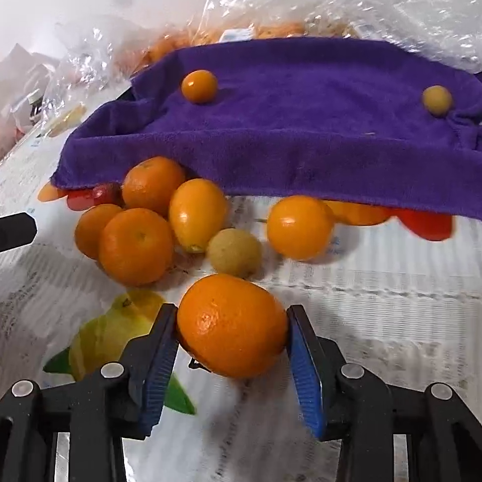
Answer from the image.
Input: With the gripper opened to 0.7 in, will the larger orange seen at (230,323) fit between the fingers? (yes/no)
Output: no
Input: In three-dimensional space, how far apart are the larger orange seen at (230,323) and the purple terry towel seen at (327,118)? Use inches. Just the number.
Output: 7.4
Input: What is the distance between the camera and the larger orange seen at (230,323)? Use inches. Just the number.
Output: 3.9
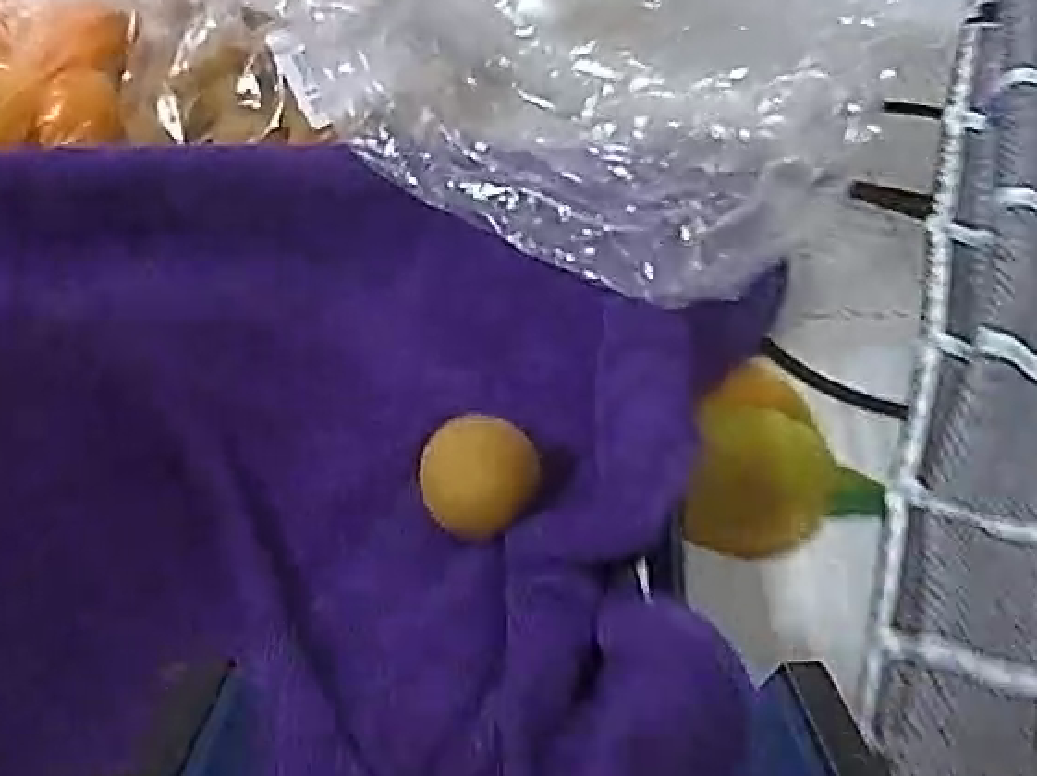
Input: With the gripper opened to 2 in, will the brownish-yellow round fruit seen at (477,466) fit between the fingers? (yes/no)
Output: yes
Input: In three-dimensional space, how far apart are the purple terry towel seen at (108,416) and the brownish-yellow round fruit seen at (477,466)? Use inches. Just the number.
Output: 4.1
Input: What is the distance between the camera and the brownish-yellow round fruit seen at (477,466)? Use inches. Just the number.
Output: 9.8
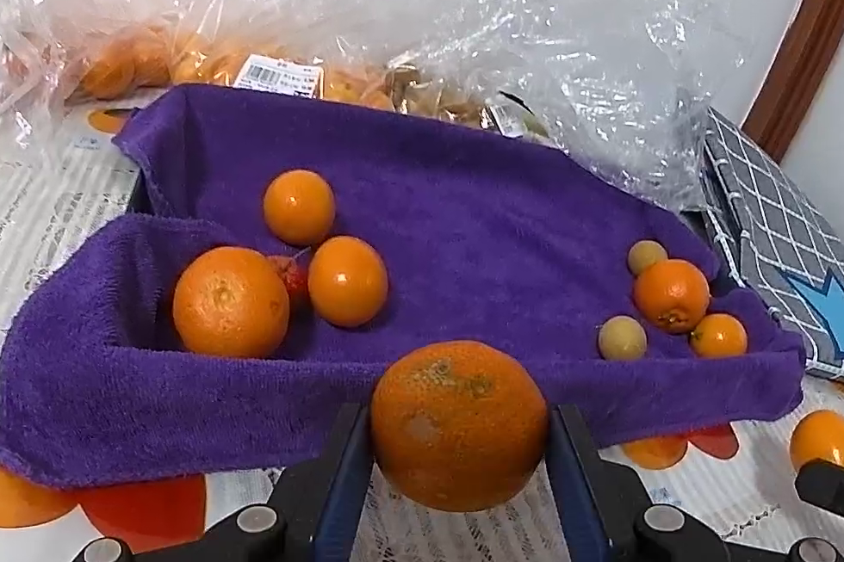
Input: With the gripper opened to 4 in, will the orange seen at (459,417) fit between the fingers? (yes/no)
Output: yes
Input: In three-dimensional space, how far apart are the orange seen at (459,417) and the purple cloth seen at (502,243)? Use inches. Just the number.
Output: 8.0
Input: What is the distance between the camera and the orange seen at (459,417)? Use inches. Just the number.
Output: 4.2
